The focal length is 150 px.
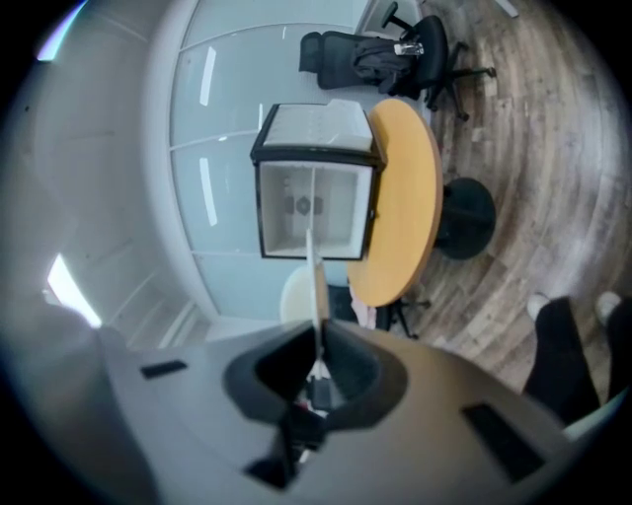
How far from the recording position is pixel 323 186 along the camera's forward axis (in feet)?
2.265

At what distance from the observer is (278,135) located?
1.460ft

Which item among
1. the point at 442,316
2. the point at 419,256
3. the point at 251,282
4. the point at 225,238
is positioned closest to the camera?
the point at 419,256

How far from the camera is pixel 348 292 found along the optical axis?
1.470 m

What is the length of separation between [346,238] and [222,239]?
119.5 centimetres

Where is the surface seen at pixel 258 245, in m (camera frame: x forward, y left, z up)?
(1.342, 0.562, 0.041)

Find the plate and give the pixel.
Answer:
[313,281]

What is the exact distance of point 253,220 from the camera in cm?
122.8

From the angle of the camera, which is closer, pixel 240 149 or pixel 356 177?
pixel 356 177

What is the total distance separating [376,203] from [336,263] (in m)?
0.944

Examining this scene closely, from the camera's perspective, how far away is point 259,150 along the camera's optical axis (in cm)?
41.9

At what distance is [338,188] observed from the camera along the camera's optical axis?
2.274ft

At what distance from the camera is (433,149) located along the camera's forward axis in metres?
0.247

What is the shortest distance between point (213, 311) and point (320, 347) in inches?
95.64

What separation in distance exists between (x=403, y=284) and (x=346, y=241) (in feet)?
1.427

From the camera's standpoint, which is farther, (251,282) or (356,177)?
(251,282)

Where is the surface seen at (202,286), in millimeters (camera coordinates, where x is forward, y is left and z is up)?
(1593, 1464, -473)

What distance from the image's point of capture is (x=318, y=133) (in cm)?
44.9
